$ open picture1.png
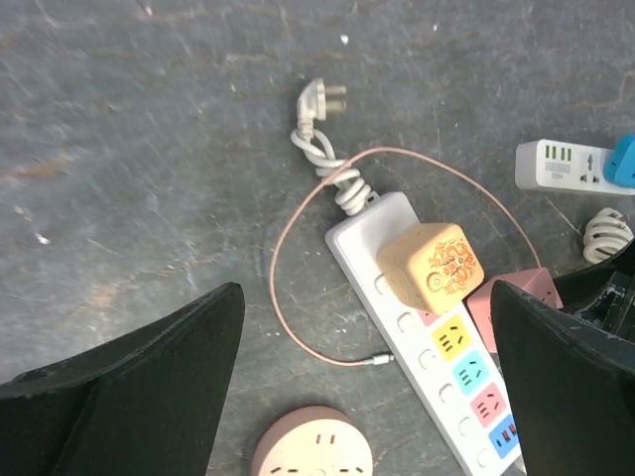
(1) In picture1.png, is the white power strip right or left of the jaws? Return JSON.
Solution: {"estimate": "right"}
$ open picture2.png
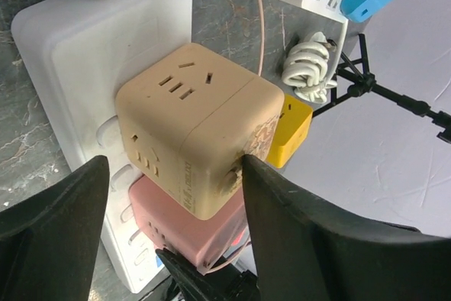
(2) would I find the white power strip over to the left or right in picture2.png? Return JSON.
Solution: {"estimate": "left"}
